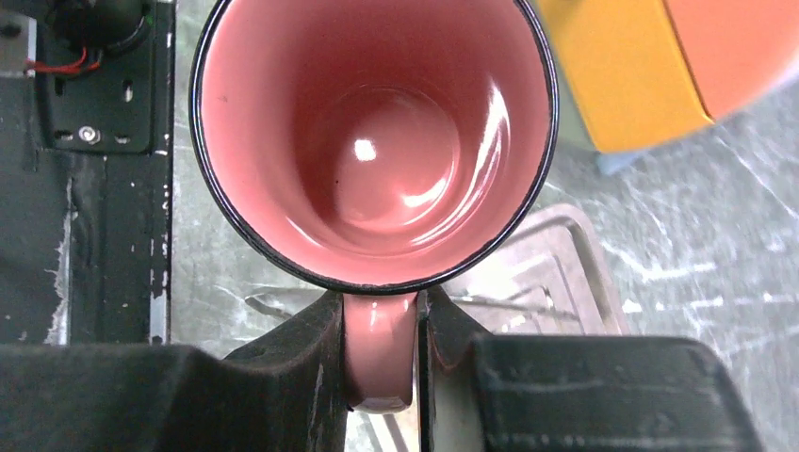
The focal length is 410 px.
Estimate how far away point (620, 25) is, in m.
0.24
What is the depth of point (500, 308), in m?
0.37
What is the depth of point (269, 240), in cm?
10.1
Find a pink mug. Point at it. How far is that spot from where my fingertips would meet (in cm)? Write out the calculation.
Where the fingertips would meet: pixel (391, 275), depth ≈ 14.9 cm
Pink mug: pixel (373, 104), depth ≈ 15.0 cm
Ahead = object depth − fingertip depth = 15.0 − 14.9 = 0.1 cm
Right of the fingertips ≈ -0.7 cm
Down from the fingertips ≈ -6.3 cm
Total distance = √(ahead² + right² + down²) = √(0.1² + (-0.7)² + (-6.3)²) = 6.3 cm
